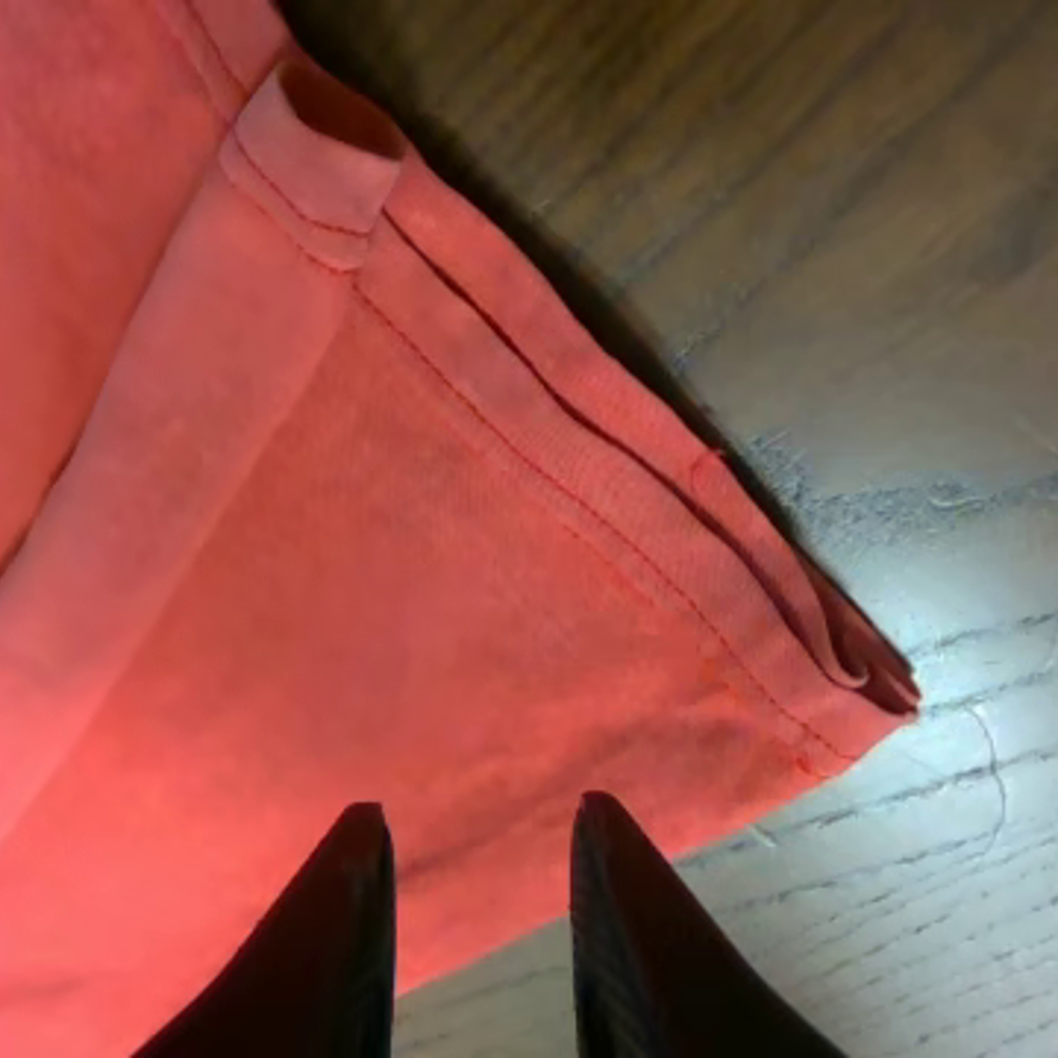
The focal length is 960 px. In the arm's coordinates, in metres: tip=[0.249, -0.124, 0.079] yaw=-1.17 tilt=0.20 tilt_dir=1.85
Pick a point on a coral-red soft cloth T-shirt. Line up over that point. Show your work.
Coral-red soft cloth T-shirt: at (136, 518)
Spot straight below the gripper: (578, 520)
Error right in the image ≈ -0.093 m
Error up in the image ≈ -0.009 m
Image right, in the arm's axes = (cos(yaw), sin(yaw)) = (cos(-1.17), sin(-1.17)) = (0.390, -0.921)
Image up, in the arm's axes = (-sin(yaw), cos(yaw)) = (0.921, 0.390)
Move = error right × image right + error up × image up = -0.093 × (0.390, -0.921) + (-0.009) × (0.921, 0.390) = (-0.045, 0.082) m
Target = tip + move = (0.249, -0.124) + (-0.045, 0.082) = (0.204, -0.042) m
Length of the move = √((-0.045)² + 0.082²) = 0.094 m
Lined up to begin with (within 0.02 m)? 0.094 ≥ 0.02, so no
